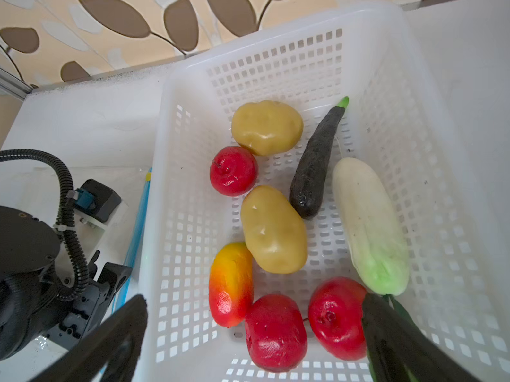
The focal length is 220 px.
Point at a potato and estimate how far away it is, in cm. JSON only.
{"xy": [267, 123], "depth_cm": 26.5}
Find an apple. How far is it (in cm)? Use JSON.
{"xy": [233, 172], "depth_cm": 25.6}
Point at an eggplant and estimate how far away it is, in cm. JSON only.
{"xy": [310, 175], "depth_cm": 24.3}
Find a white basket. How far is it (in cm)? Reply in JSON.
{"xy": [350, 52], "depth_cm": 24.8}
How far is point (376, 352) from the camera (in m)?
0.084
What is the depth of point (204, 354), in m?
0.217
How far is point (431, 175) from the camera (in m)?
0.177
